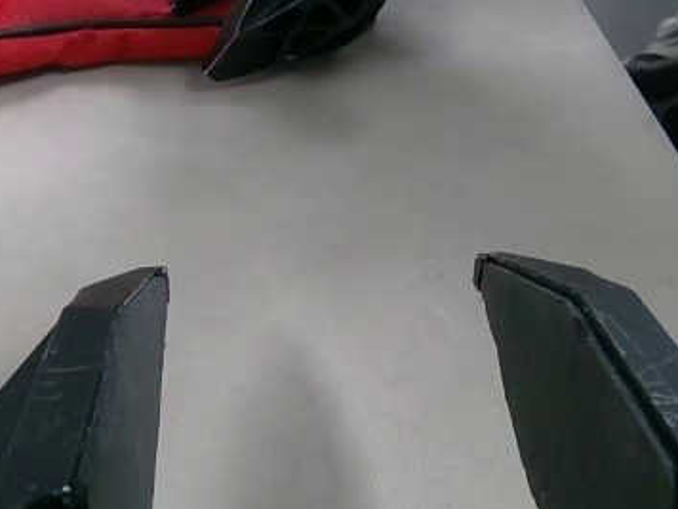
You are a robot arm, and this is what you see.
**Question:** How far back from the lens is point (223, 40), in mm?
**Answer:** 182

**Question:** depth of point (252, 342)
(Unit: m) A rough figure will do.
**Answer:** 0.14

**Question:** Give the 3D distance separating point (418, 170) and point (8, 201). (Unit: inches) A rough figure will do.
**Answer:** 4

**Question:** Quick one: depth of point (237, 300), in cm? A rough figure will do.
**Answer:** 15

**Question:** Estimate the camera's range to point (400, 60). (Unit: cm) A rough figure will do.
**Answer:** 20

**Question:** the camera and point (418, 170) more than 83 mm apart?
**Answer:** Yes

